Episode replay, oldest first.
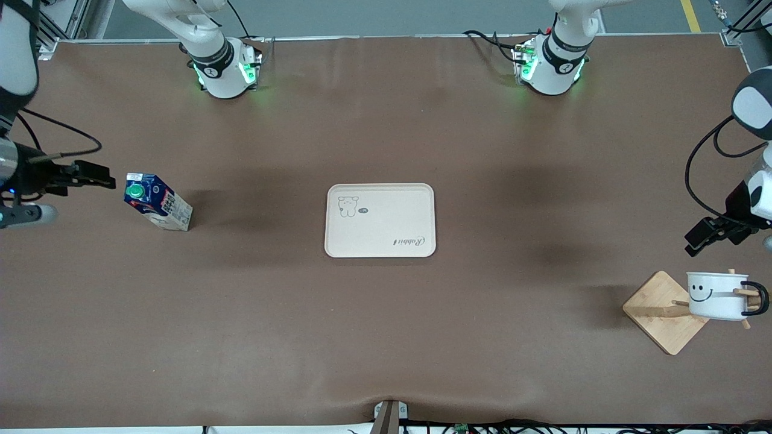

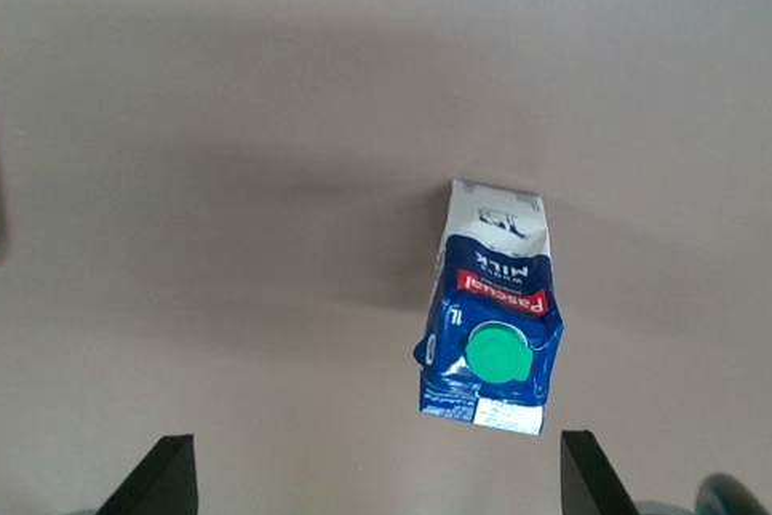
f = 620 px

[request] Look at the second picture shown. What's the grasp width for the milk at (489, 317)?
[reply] 7.4 cm.
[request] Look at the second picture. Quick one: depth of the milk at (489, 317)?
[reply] 34.0 cm.
